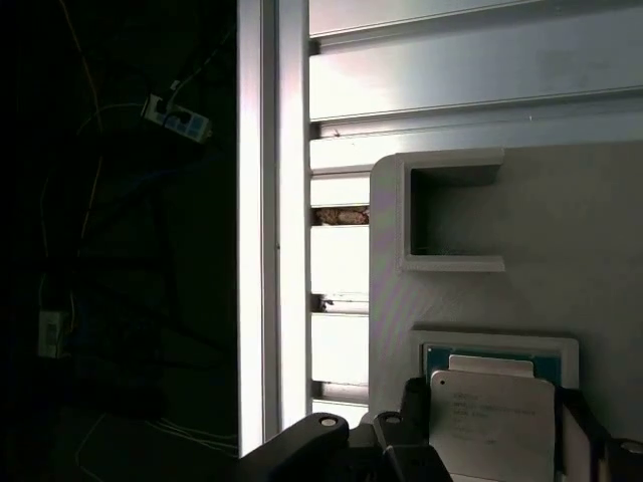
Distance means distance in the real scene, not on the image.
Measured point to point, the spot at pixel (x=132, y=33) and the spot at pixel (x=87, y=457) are 124 cm apart.
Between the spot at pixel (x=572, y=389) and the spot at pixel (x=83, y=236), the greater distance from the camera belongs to the spot at pixel (x=83, y=236).
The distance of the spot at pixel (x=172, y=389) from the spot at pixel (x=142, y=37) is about 99 cm.
